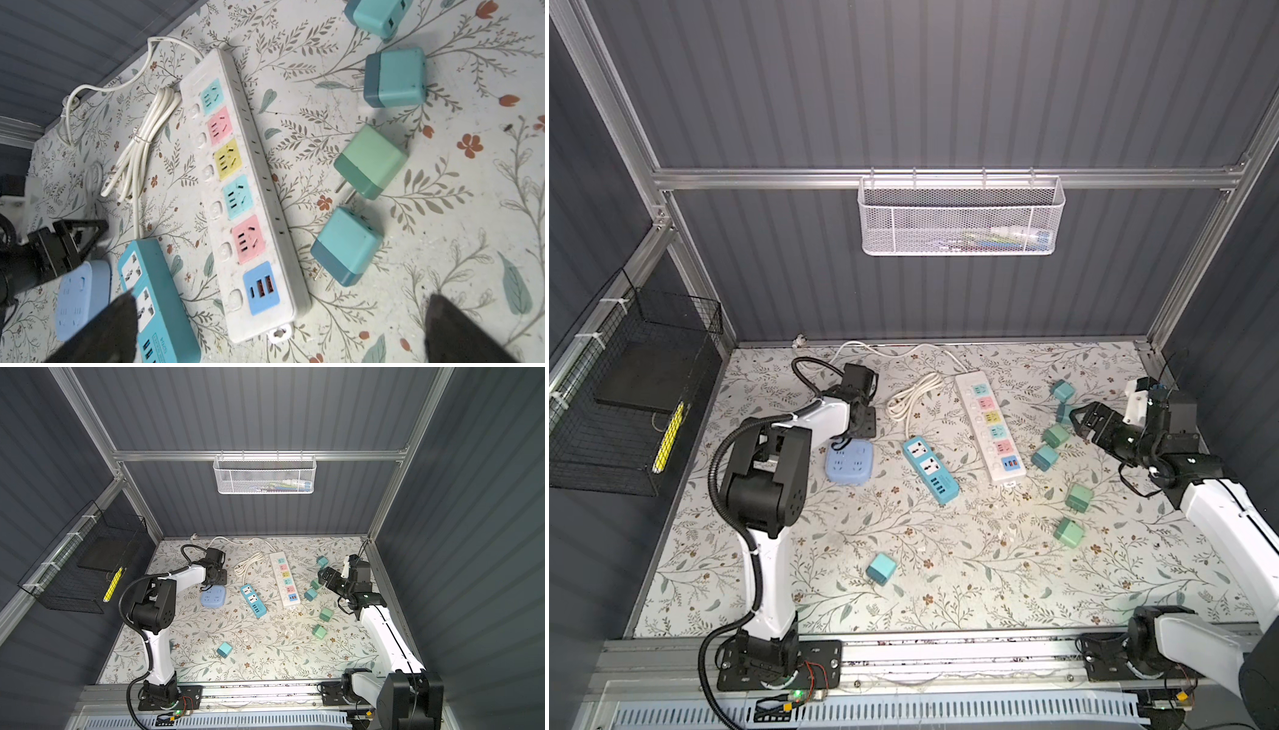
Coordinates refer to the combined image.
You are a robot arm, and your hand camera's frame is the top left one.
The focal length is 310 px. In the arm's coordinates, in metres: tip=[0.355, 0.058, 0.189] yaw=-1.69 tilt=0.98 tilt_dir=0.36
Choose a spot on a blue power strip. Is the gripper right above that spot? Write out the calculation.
Blue power strip: at (168, 310)
Where the gripper would land: (411, 278)
Error right in the image ≈ -0.263 m
Error up in the image ≈ -0.035 m
Image right, in the arm's axes = (cos(yaw), sin(yaw)) = (cos(-1.69), sin(-1.69)) = (-0.119, -0.993)
Image up, in the arm's axes = (-sin(yaw), cos(yaw)) = (0.993, -0.119)
Move = error right · image right + error up · image up = -0.263 · (-0.119, -0.993) + (-0.035) · (0.993, -0.119) = (-0.003, 0.265) m
Goal = tip + move = (0.355, 0.058) + (-0.003, 0.265) = (0.352, 0.323) m
Length of the move = √((-0.003)² + 0.265²) = 0.265 m
Lined up (within 0.02 m)? 0.265 ≥ 0.02, so no
